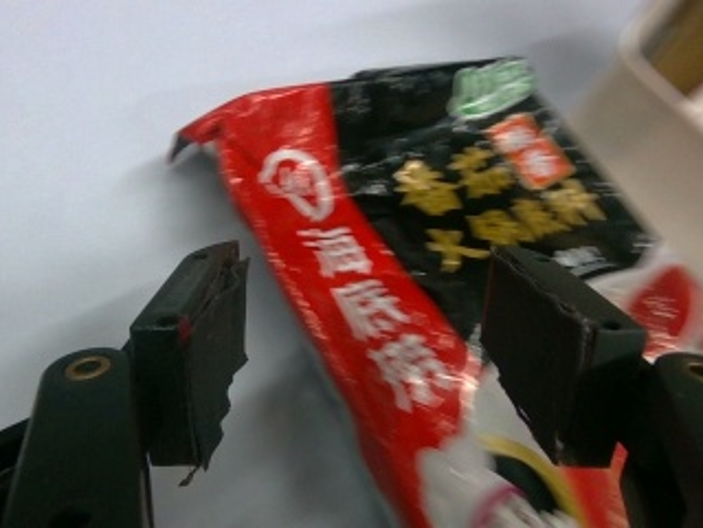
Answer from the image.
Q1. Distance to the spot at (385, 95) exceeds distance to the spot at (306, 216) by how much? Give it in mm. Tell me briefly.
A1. 35 millimetres, approximately.

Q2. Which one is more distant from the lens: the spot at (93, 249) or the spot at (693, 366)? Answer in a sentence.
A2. The spot at (93, 249) is the more distant one.

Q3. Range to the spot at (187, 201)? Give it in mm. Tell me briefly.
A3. 156 millimetres or so.

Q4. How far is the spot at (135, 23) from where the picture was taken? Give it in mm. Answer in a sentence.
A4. I'd say 189 millimetres.

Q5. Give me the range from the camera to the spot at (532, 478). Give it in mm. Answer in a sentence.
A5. I'd estimate 113 millimetres.

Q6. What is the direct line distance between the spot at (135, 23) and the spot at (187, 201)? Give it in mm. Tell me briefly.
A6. Around 92 millimetres.

